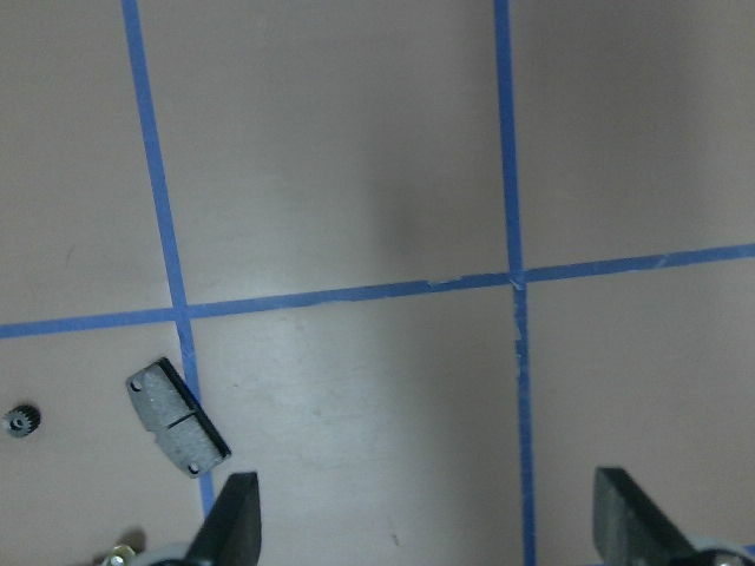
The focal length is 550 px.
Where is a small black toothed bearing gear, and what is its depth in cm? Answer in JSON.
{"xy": [21, 421], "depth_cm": 41.0}
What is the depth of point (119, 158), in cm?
37.4
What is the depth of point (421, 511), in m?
0.438
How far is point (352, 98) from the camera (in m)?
0.369
